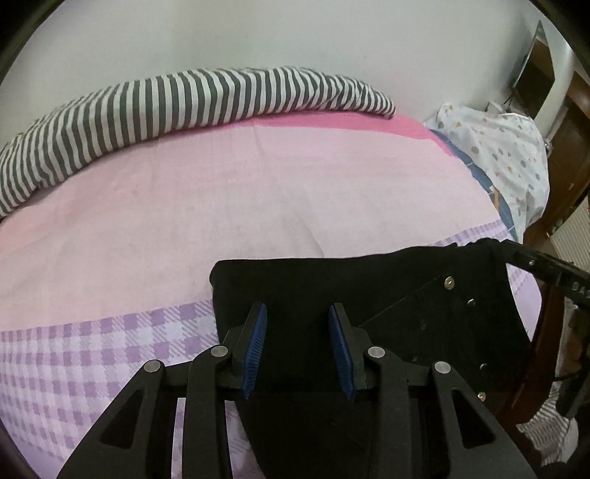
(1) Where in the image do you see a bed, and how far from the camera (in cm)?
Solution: x=258, y=192, 22.4 cm
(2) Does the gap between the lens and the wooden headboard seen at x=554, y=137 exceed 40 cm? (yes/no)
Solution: I can't find the wooden headboard in this picture.
